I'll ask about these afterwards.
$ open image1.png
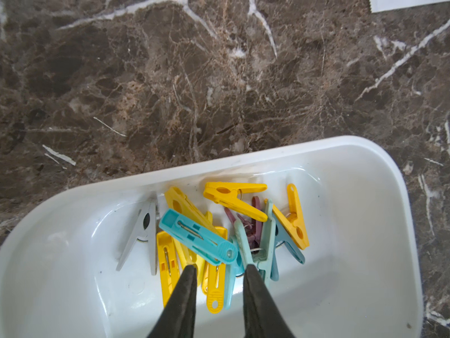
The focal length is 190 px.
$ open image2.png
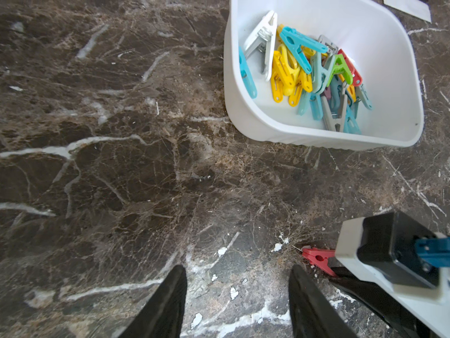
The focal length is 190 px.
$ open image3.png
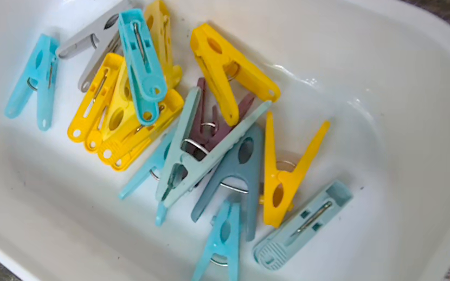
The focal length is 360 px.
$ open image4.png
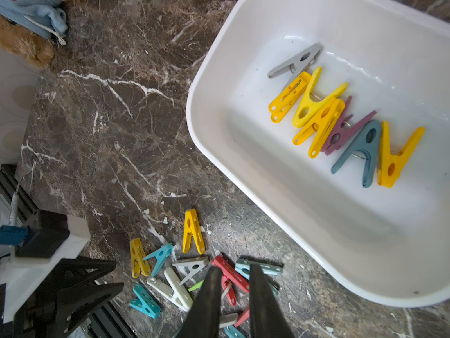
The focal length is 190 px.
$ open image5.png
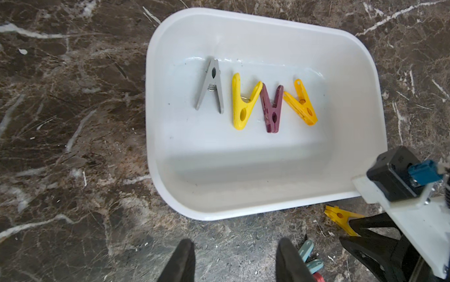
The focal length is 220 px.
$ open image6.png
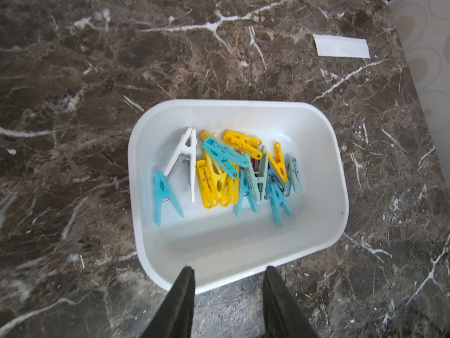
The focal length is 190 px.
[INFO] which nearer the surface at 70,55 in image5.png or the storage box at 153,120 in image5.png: the storage box at 153,120 in image5.png
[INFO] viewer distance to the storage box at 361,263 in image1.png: 6.8 inches
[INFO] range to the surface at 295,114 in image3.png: 8.5 inches
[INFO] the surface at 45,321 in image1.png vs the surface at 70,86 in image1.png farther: the surface at 70,86 in image1.png
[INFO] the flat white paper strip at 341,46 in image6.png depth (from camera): 14.8 inches
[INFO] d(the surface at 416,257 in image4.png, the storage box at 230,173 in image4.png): 6.3 inches
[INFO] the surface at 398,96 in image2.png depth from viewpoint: 9.2 inches
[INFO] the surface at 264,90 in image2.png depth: 8.9 inches
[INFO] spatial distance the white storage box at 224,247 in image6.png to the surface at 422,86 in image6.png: 26.1 inches
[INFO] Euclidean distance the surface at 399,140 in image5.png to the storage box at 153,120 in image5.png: 14.3 inches
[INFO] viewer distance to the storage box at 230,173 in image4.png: 6.7 inches
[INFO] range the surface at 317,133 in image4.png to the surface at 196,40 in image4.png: 7.8 inches
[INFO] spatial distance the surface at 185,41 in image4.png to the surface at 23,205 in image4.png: 20.6 inches
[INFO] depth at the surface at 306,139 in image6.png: 10.8 inches
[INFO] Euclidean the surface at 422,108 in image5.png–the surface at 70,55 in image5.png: 19.6 inches
